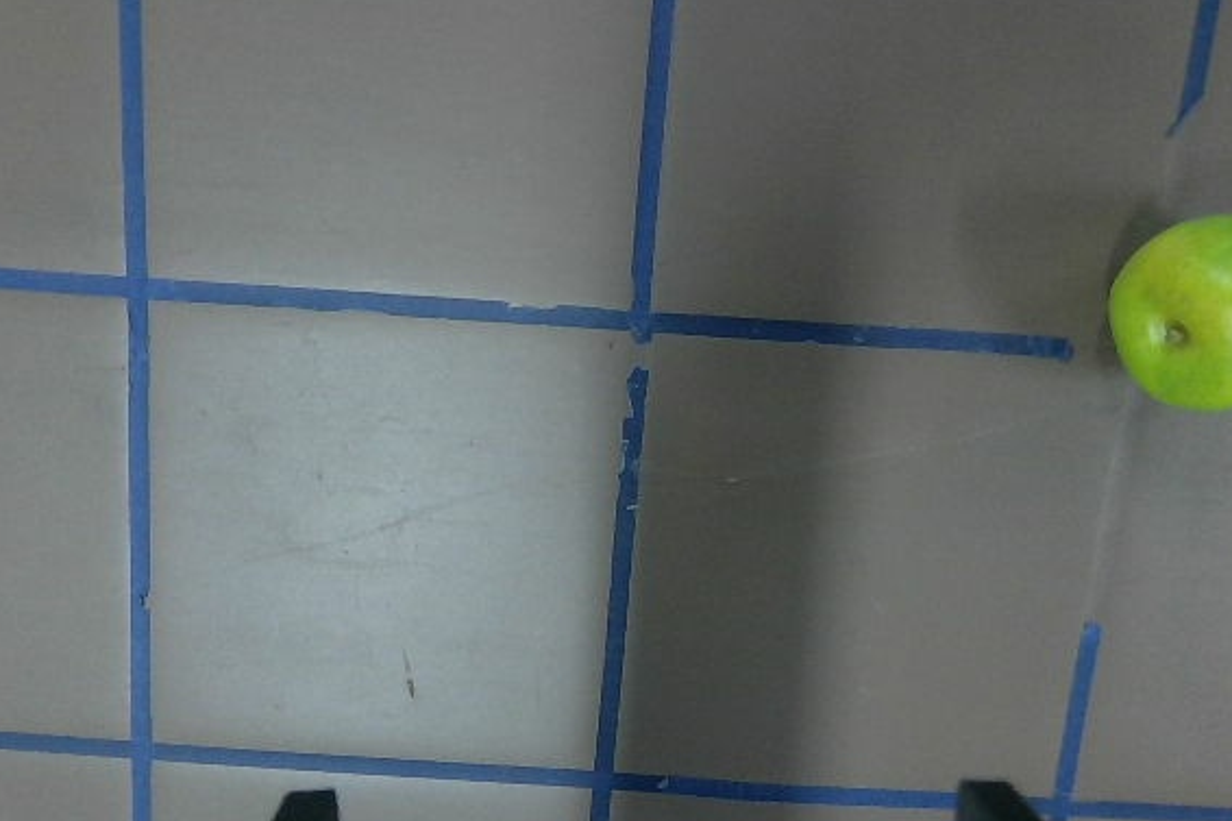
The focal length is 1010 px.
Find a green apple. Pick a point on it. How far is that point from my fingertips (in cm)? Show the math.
Where the fingertips would meet: pixel (641, 806), depth ~ 16.0 cm
Green apple: pixel (1183, 292), depth ~ 41.7 cm
Ahead = object depth - fingertip depth = 41.7 - 16.0 = 25.7 cm
Right of the fingertips ~ 24.4 cm
Down from the fingertips ~ -12.0 cm
Distance = sqrt(ahead**2 + right**2 + down**2) = sqrt(25.7**2 + 24.4**2 + (-12.0)**2) = 37.4 cm
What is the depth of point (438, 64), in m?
0.455
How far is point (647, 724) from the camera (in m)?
0.520
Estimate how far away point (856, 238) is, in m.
0.470
